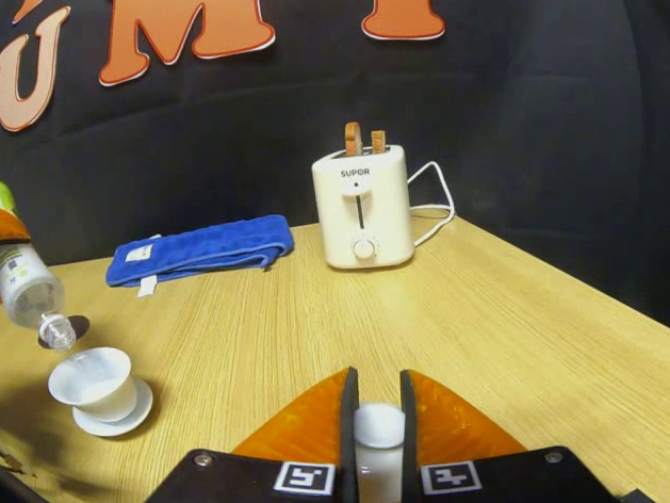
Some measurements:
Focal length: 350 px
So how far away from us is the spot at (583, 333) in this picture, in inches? 10 in
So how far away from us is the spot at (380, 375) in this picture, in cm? 27 cm
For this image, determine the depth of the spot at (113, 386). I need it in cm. 20 cm
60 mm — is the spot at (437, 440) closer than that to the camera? no
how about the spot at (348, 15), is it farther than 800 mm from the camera no
